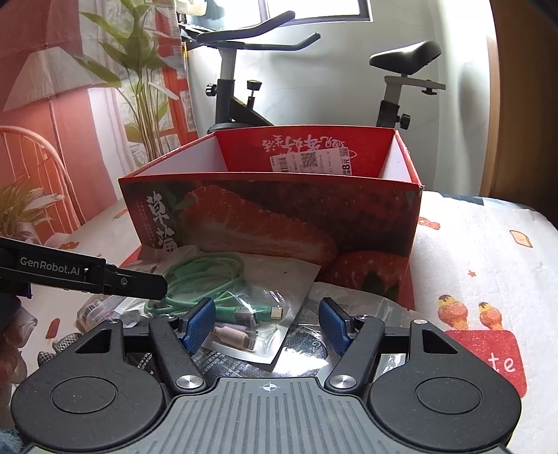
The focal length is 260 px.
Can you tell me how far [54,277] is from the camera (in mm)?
101

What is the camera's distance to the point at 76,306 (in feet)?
0.91

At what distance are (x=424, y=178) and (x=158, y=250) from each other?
3.772ft

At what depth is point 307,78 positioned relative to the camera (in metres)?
0.95

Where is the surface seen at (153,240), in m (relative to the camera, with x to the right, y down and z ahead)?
(-0.138, -0.004, 0.295)

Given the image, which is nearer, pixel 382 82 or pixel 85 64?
pixel 85 64

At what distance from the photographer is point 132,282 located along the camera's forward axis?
0.14m

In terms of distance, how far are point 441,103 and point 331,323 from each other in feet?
3.64

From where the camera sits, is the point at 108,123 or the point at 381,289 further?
the point at 108,123

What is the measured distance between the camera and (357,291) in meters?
0.21

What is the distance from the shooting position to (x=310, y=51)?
87.8 cm

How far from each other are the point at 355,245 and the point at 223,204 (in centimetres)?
11.5

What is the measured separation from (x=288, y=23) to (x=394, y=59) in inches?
26.83

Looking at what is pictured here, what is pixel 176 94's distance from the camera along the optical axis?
0.70 meters

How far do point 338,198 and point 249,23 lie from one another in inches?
54.51

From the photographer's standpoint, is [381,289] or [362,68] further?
[362,68]

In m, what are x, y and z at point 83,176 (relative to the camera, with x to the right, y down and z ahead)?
(-0.431, -0.157, 0.481)

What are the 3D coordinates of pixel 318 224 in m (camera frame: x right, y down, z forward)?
(0.039, -0.015, 0.196)

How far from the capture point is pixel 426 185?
3.366 ft

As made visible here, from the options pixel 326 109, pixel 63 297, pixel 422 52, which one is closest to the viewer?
pixel 63 297

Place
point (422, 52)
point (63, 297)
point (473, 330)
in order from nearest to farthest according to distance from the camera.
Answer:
1. point (473, 330)
2. point (63, 297)
3. point (422, 52)

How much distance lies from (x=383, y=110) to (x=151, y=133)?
0.72m

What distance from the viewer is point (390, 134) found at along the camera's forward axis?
322mm
